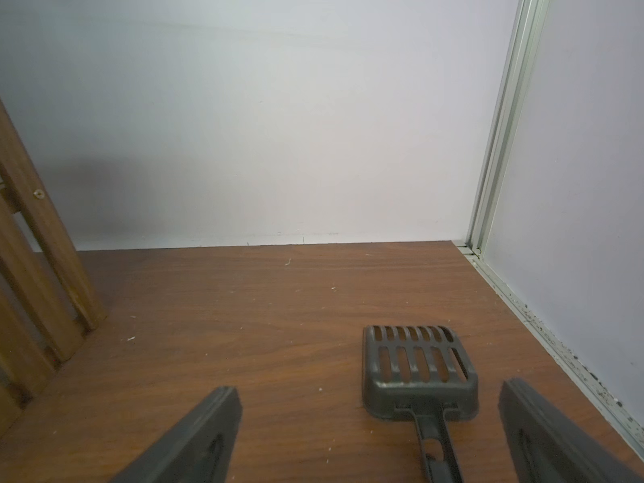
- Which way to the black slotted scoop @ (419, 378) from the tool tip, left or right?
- Right.
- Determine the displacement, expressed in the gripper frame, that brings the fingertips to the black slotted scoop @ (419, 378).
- Right by 4.5 cm, down by 9.7 cm and forward by 8.6 cm.
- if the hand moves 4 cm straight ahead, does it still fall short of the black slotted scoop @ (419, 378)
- Yes.
